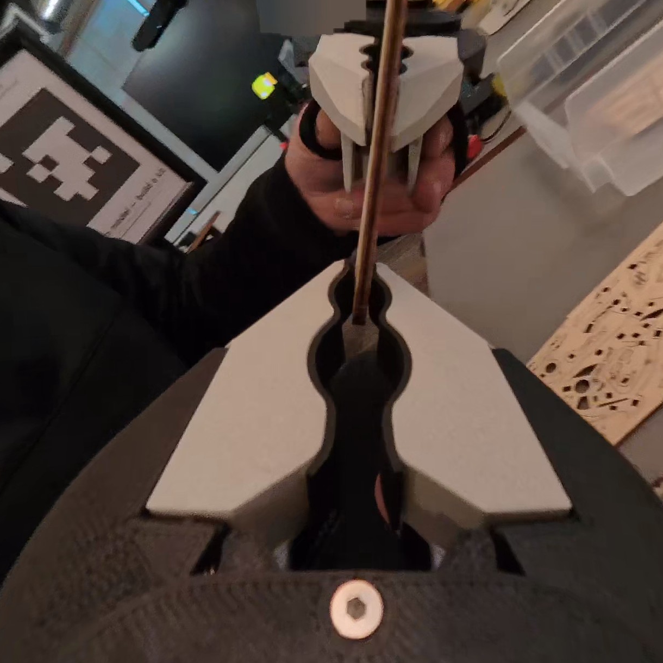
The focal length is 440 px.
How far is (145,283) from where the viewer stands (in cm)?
42.4

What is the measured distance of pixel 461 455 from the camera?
7.2 centimetres

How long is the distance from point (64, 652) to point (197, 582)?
0.53 inches

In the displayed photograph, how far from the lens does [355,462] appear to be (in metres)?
0.374

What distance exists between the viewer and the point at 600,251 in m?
0.309

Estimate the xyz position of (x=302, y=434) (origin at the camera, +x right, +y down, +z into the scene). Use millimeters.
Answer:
(-4, 17, 77)

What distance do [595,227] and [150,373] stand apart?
1.216 ft

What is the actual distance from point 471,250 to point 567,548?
421 mm

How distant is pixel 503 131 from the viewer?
1.831ft

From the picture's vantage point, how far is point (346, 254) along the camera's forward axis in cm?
33.6

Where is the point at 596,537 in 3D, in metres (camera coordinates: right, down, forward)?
(0.037, 0.028, 0.060)

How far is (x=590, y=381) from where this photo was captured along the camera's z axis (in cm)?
25.3

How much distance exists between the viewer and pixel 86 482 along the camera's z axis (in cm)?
7.1

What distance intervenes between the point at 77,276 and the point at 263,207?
0.583ft

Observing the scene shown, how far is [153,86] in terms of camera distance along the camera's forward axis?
358.4cm

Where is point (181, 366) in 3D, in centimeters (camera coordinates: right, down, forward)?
(-12.7, 2.8, 38.9)

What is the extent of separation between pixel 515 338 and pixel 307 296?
0.843ft
